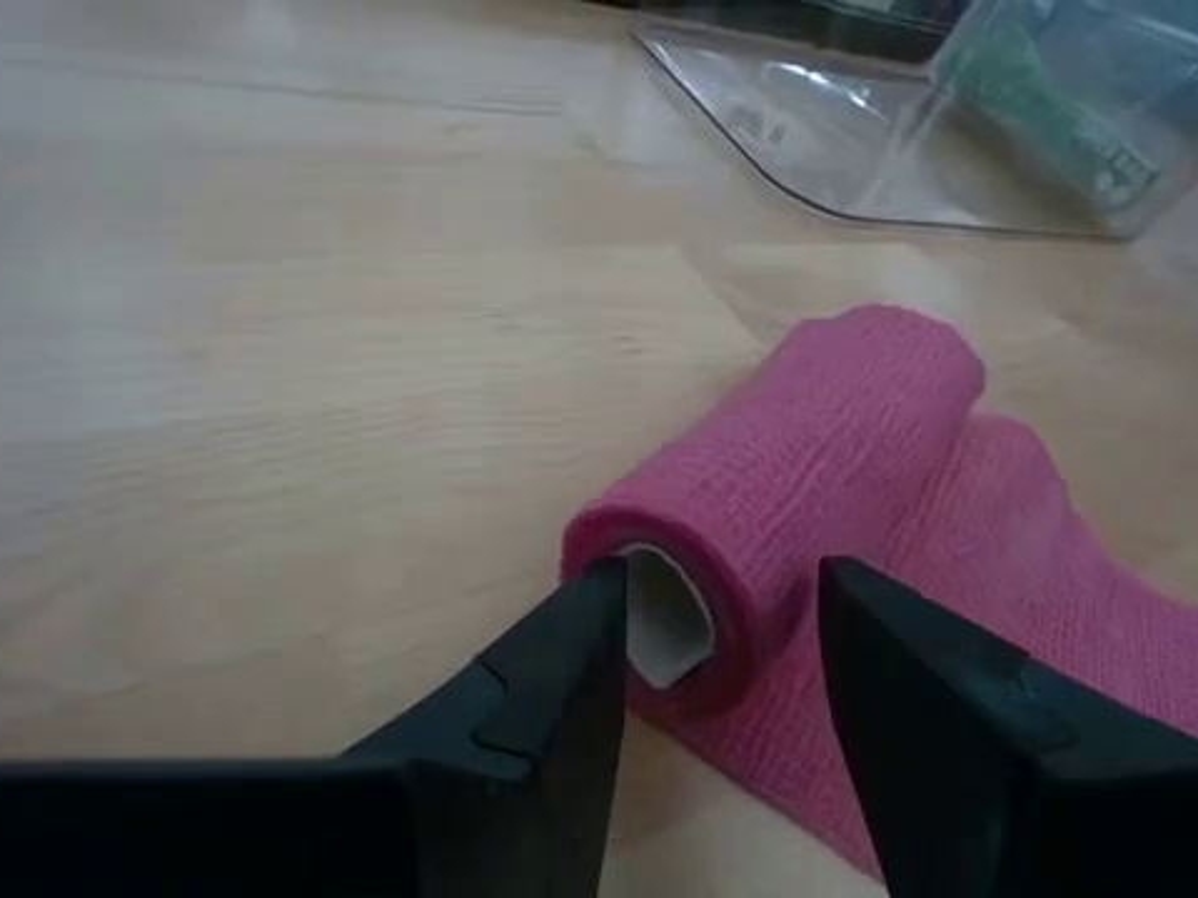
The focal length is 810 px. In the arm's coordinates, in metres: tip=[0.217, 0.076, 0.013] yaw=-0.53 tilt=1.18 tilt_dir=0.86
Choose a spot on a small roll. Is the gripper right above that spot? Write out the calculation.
Small roll: pixel (804, 475)
Spot straight below the gripper: (721, 597)
Offset right in the picture ≈ 0.013 m
Offset up in the picture ≈ 0.023 m
Picture right, in the arm's axes = (cos(yaw), sin(yaw)) = (cos(-0.53), sin(-0.53)) = (0.863, -0.506)
Picture up, in the arm's axes = (-sin(yaw), cos(yaw)) = (0.506, 0.863)
Move = offset right × picture right + offset up × picture up = 0.013 × (0.863, -0.506) + 0.023 × (0.506, 0.863) = (0.023, 0.013) m
New position = tip + move = (0.217, 0.076) + (0.023, 0.013) = (0.240, 0.089) m
Distance to move = √(0.023² + 0.013²) = 0.026 m
Lined up (within 0.02 m)? 0.026 ≥ 0.02, so no
